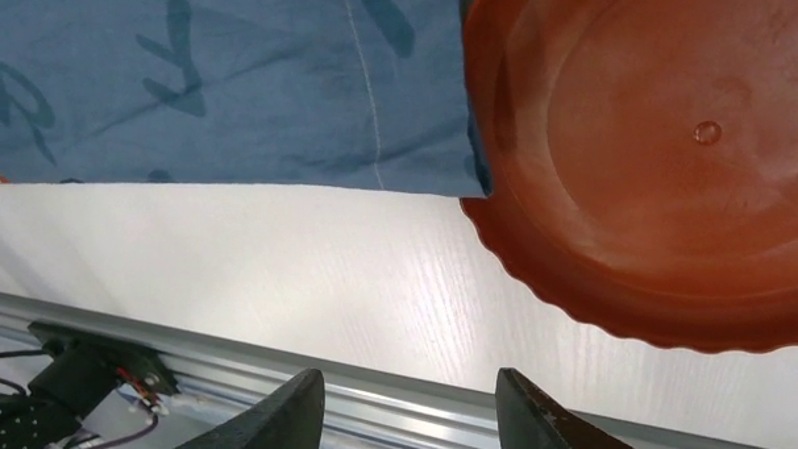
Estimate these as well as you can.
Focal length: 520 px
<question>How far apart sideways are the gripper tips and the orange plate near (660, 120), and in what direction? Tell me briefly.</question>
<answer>8.4 centimeters right or so.</answer>
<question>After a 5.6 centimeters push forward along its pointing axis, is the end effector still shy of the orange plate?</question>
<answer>Yes.</answer>
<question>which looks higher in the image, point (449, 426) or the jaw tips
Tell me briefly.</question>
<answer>In the image, the jaw tips appear higher than point (449, 426).</answer>
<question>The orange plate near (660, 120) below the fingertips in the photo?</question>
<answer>No.</answer>
